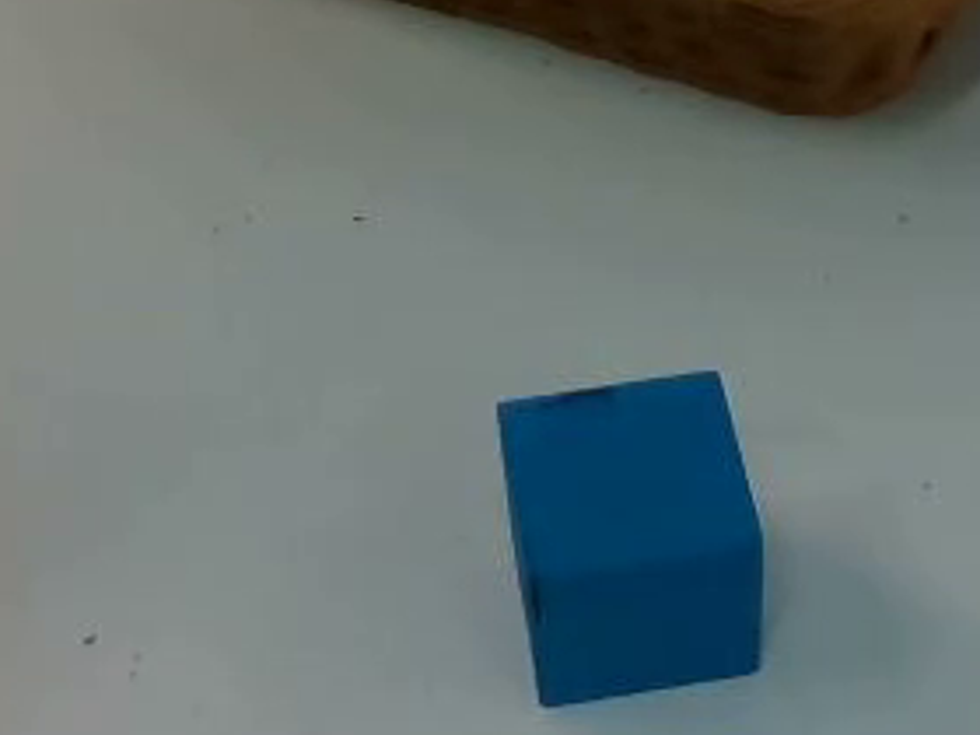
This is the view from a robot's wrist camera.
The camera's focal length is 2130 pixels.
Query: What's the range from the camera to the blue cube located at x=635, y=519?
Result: 43.8 centimeters
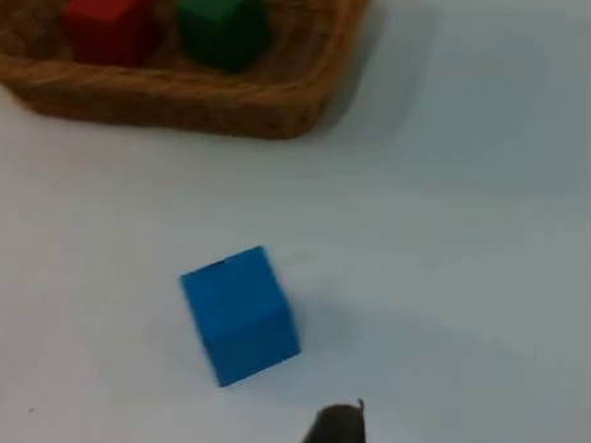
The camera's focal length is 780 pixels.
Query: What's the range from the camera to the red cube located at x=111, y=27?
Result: 58.7 centimeters
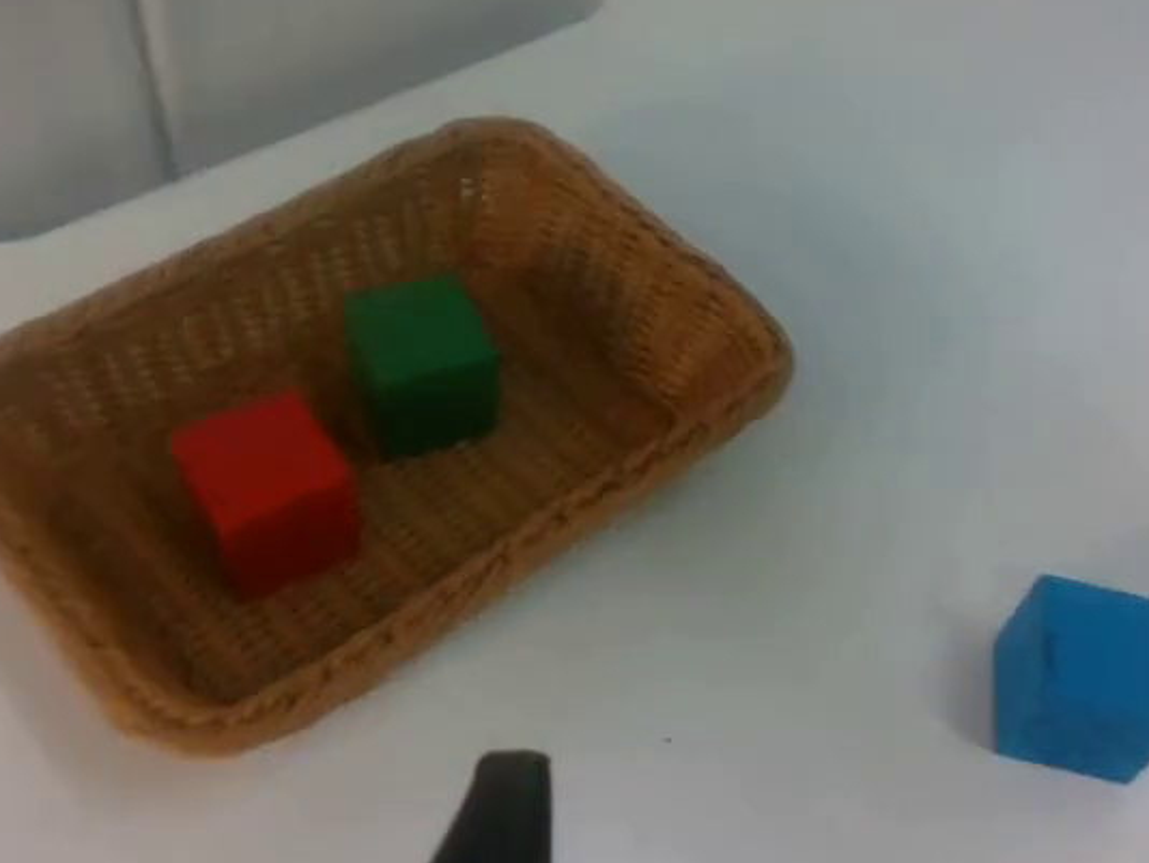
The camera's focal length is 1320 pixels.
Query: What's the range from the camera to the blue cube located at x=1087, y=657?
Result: 45.6 centimeters
